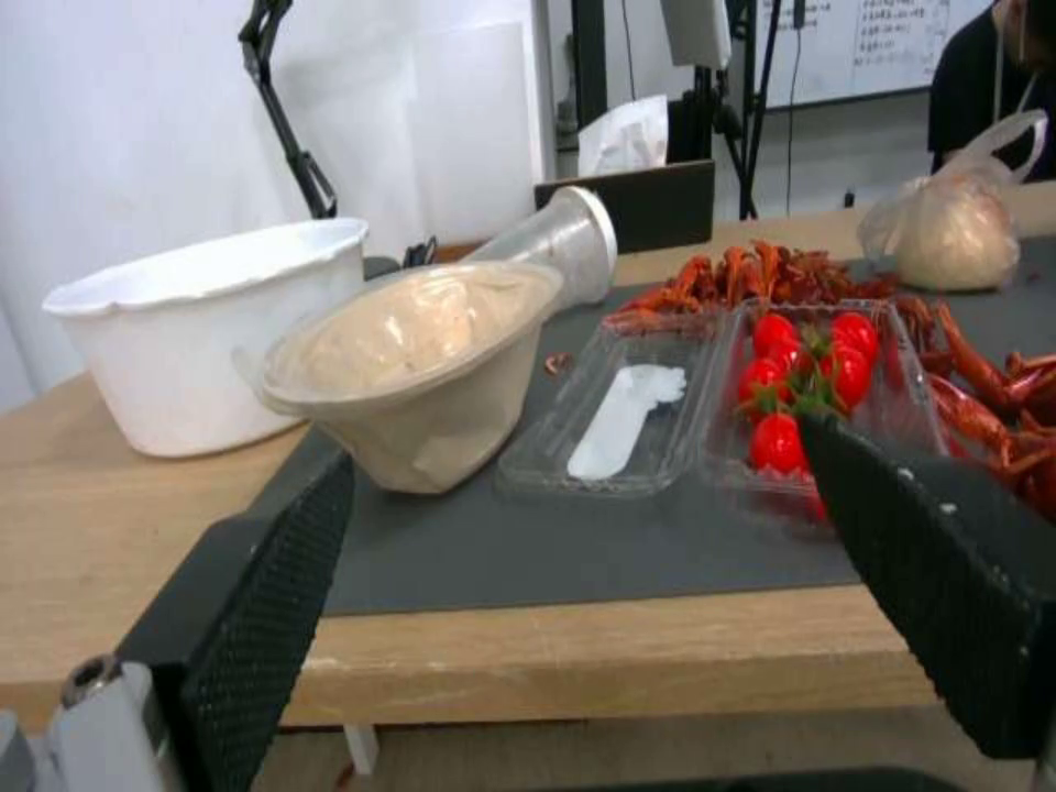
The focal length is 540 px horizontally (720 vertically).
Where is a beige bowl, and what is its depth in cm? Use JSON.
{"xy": [383, 397], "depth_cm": 22.7}
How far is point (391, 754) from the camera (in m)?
1.08
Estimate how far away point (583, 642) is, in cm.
20.3
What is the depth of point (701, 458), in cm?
23.4
